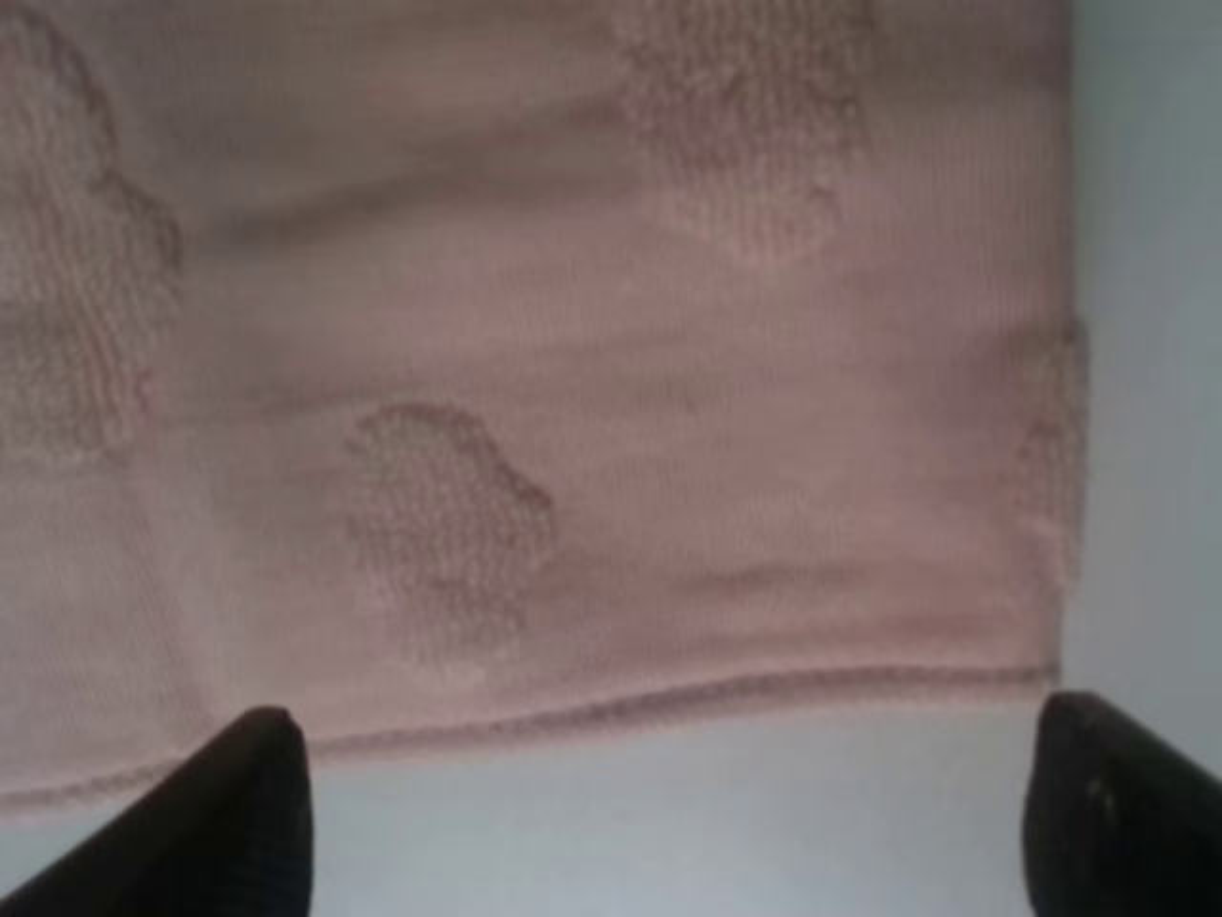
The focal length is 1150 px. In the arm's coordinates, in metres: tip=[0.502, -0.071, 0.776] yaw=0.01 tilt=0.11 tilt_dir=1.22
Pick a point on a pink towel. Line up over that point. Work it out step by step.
Pink towel: at (499, 371)
Where the gripper would land: (631, 579)
Gap right in the image ≈ -0.018 m
Gap up in the image ≈ 0.030 m
Image right, in the arm's axes = (cos(yaw), sin(yaw)) = (cos(0.01), sin(0.01)) = (1.000, 0.010)
Image up, in the arm's axes = (-sin(yaw), cos(yaw)) = (-0.010, 1.000)
Move = gap right × image right + gap up × image up = -0.018 × (1.000, 0.010) + 0.030 × (-0.010, 1.000) = (-0.018, 0.030) m
Target = tip + move = (0.502, -0.071) + (-0.018, 0.030) = (0.484, -0.041) m
Length of the move = √((-0.018)² + 0.030²) = 0.035 m
Lined up before the move (within 0.02 m)? 0.035 ≥ 0.02, so no
